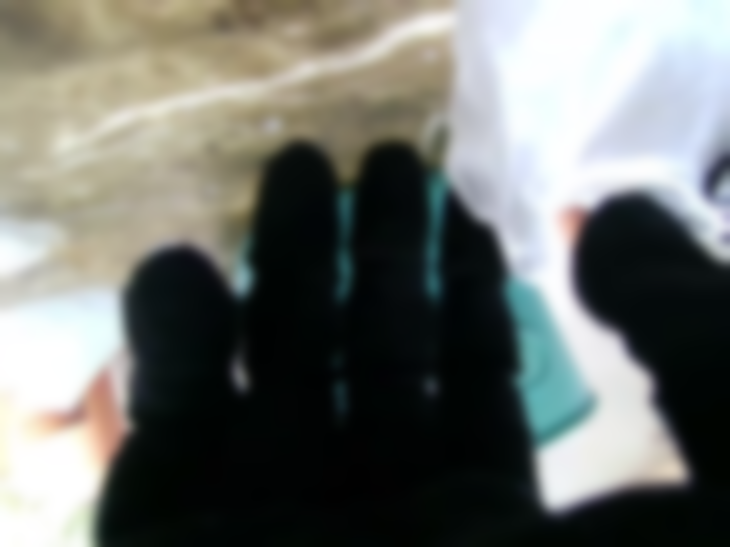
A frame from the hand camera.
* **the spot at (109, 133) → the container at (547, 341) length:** 8 inches
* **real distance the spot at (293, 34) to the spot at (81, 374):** 10 inches
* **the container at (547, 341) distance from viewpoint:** 8 inches
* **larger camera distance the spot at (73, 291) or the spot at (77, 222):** the spot at (73, 291)
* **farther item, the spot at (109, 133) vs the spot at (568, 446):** the spot at (568, 446)
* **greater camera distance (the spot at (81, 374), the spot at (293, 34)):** the spot at (81, 374)
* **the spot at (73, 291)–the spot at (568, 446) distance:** 25 inches
